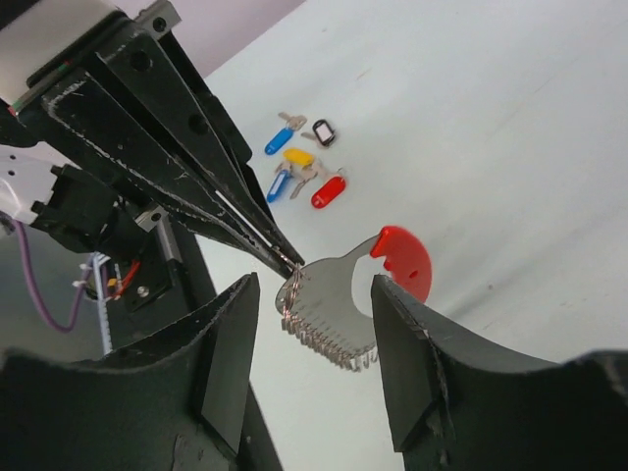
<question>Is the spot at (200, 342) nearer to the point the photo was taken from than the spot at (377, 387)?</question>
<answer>Yes</answer>
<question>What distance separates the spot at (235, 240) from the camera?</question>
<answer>211 millimetres</answer>
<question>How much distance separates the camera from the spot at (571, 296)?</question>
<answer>316 millimetres</answer>
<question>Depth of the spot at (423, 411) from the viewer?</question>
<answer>77 millimetres</answer>
